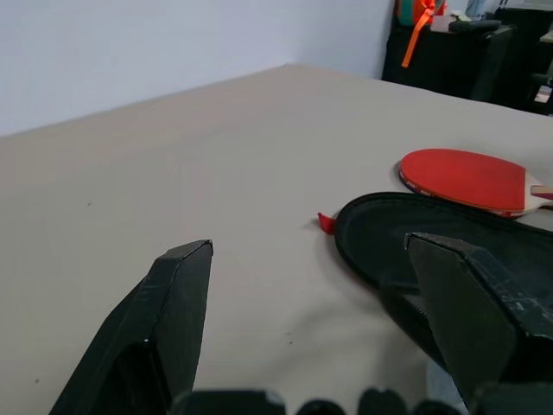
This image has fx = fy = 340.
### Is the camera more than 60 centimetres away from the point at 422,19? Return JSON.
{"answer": true}

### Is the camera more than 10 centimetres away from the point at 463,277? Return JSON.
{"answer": false}

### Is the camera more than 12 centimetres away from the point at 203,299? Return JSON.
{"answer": false}

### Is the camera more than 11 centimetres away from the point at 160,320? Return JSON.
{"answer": false}

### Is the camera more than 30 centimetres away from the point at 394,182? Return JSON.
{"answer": true}

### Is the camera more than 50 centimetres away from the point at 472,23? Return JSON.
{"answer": true}

